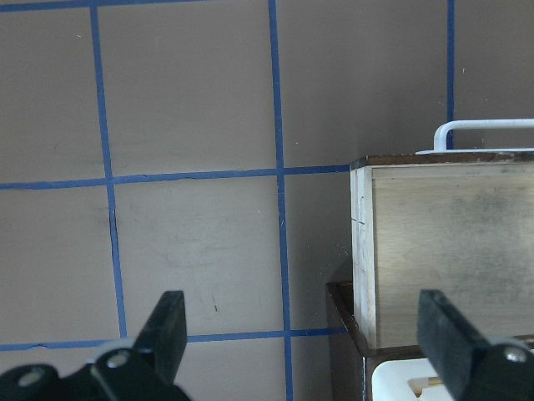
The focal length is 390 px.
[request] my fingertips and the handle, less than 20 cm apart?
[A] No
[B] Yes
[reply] A
